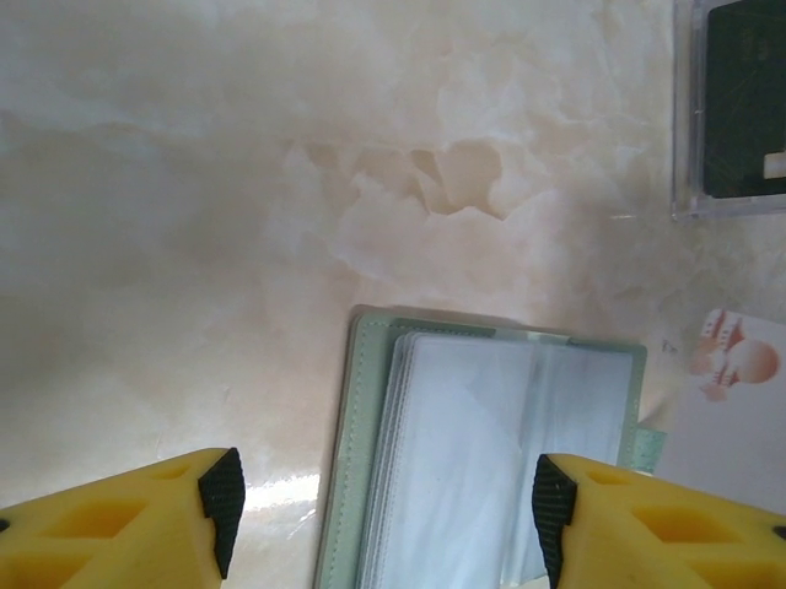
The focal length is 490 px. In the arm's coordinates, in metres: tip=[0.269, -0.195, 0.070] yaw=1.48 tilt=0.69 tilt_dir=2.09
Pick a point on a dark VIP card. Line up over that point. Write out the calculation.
Dark VIP card: at (746, 31)
Going straight down, the gripper lands at: (280, 402)
Error right in the image ≈ 0.211 m
Error up in the image ≈ 0.145 m
Image right, in the arm's axes = (cos(yaw), sin(yaw)) = (cos(1.48), sin(1.48)) = (0.091, 0.996)
Image up, in the arm's axes = (-sin(yaw), cos(yaw)) = (-0.996, 0.091)
Move = error right * image right + error up * image up = 0.211 * (0.091, 0.996) + 0.145 * (-0.996, 0.091) = (-0.125, 0.223) m
Goal = tip + move = (0.269, -0.195) + (-0.125, 0.223) = (0.144, 0.028) m
Length of the move = sqrt((-0.125)^2 + 0.223^2) = 0.256 m
Lined up before moving (within 0.02 m)? 0.256 >= 0.02, so no
